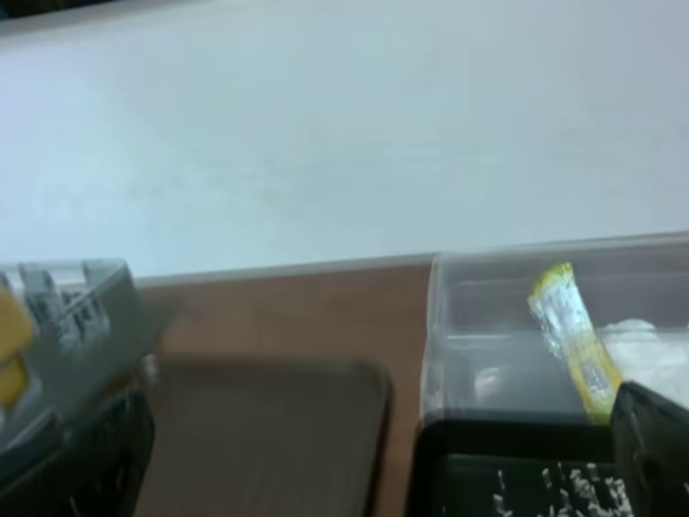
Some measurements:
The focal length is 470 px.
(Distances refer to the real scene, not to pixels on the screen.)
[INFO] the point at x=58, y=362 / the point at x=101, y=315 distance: 6.8cm
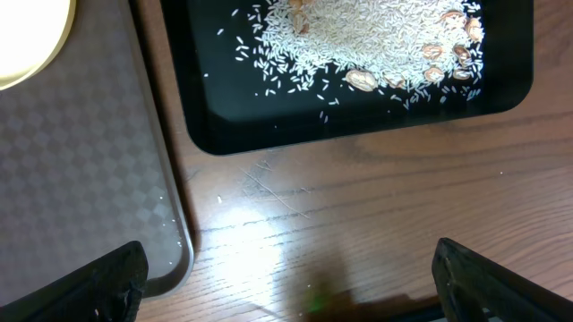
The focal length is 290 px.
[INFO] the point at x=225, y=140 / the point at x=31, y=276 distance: 23.9cm
